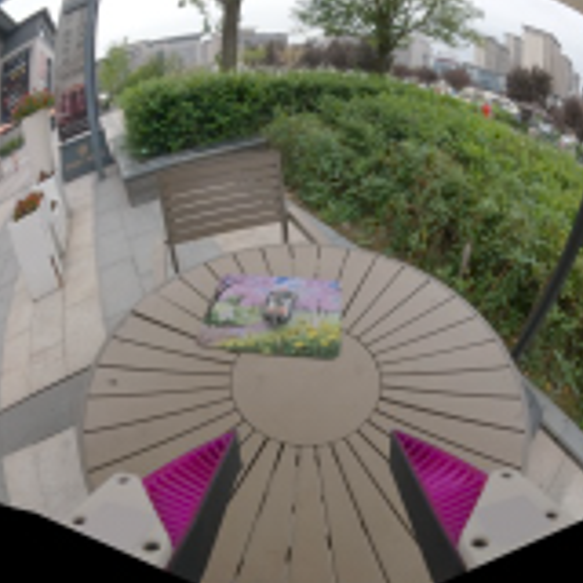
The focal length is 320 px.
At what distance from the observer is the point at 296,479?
1.289ft

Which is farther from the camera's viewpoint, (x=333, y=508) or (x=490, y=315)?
(x=490, y=315)

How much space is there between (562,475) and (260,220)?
1913mm

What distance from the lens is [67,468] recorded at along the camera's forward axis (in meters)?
1.001

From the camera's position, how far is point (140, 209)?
2.869 m

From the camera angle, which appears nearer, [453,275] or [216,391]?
[216,391]

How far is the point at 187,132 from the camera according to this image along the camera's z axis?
3.115 m

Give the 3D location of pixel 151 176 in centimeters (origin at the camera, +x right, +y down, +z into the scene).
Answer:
(-143.4, -117.8, 286.7)

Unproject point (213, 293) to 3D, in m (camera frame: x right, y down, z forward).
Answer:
(-0.174, 0.002, 0.695)

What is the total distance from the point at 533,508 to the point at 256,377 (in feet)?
1.617

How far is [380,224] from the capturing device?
2.335 meters

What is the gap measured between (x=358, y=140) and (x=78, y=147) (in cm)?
424.3

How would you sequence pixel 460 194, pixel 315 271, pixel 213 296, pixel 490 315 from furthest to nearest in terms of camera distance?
pixel 460 194
pixel 490 315
pixel 315 271
pixel 213 296

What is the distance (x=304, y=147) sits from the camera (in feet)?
8.765

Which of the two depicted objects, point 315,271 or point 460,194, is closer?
point 315,271

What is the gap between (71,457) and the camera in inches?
41.35

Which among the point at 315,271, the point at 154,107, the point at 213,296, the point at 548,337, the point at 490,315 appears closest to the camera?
the point at 213,296

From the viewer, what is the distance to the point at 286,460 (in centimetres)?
41.1

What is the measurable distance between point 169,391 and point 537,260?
5.598 ft

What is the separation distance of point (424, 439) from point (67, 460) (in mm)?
1507

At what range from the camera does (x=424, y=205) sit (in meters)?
1.967

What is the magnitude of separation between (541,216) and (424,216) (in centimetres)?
80.8

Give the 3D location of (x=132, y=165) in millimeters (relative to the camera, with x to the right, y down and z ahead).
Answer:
(-1766, -1408, 3009)
